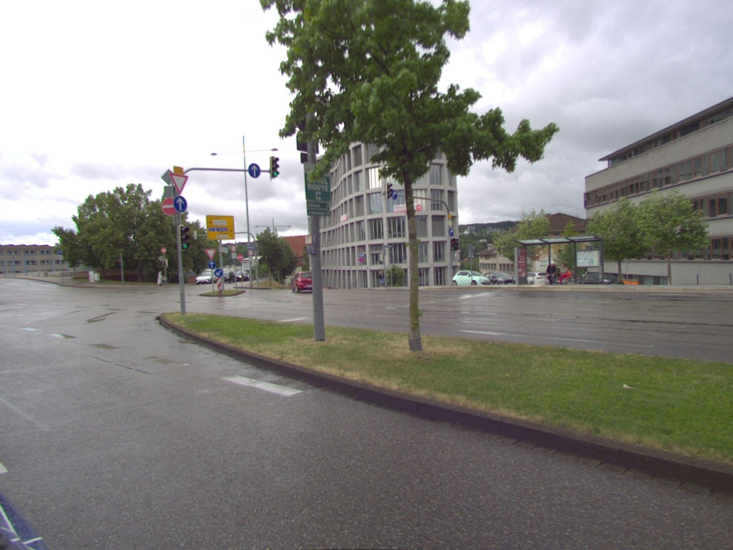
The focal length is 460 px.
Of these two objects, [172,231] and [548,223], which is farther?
[172,231]

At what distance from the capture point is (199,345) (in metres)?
10.4

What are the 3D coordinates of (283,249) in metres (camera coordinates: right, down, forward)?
(-9.14, -2.79, 50.17)

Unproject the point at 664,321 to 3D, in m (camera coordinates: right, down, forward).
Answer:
(8.34, 1.26, 13.00)

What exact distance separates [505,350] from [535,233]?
27.7 metres

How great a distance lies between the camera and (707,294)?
20.3m

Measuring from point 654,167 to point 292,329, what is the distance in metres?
43.7

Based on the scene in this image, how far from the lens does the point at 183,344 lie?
1065 cm

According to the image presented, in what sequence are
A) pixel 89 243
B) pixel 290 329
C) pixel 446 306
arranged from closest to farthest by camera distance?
pixel 290 329, pixel 446 306, pixel 89 243

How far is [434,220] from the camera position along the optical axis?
65.6 metres

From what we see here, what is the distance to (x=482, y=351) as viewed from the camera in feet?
26.7

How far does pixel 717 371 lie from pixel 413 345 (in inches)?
164

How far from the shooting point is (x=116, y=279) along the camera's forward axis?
63.9 meters

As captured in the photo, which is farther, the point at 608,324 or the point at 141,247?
the point at 141,247

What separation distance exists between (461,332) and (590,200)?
51.8 metres

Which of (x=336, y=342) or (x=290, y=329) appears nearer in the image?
(x=336, y=342)

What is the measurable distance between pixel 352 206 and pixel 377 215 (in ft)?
18.0

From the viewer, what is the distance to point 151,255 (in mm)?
54697

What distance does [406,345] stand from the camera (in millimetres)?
8936

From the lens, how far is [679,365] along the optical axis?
6.58 m

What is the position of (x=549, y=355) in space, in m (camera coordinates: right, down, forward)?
(3.00, 1.29, 7.59)

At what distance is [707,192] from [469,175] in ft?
122

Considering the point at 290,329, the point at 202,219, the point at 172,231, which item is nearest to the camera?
the point at 290,329
